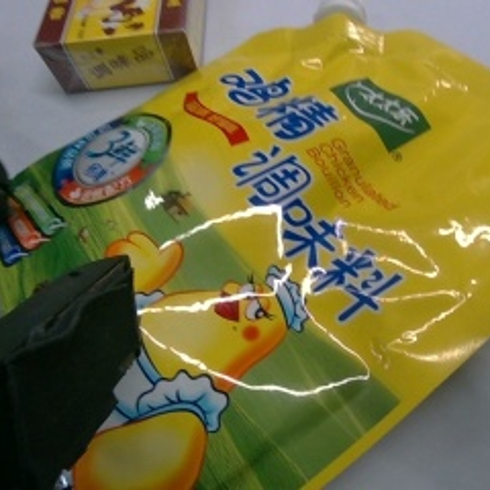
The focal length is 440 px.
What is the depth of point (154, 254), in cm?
12.2
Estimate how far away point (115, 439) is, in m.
0.101
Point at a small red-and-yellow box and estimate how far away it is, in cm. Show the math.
Location: (121, 35)
Endpoints: (35, 46), (201, 46)
Size in pixels = 201 - 35 = 166 px
True size ~ 6.3 cm
Depth = focal length * true size / size in pixels = 440 * 6.3 / 166 = 16.7 cm
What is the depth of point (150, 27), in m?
0.172
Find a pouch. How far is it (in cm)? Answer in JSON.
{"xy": [413, 205], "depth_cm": 13.8}
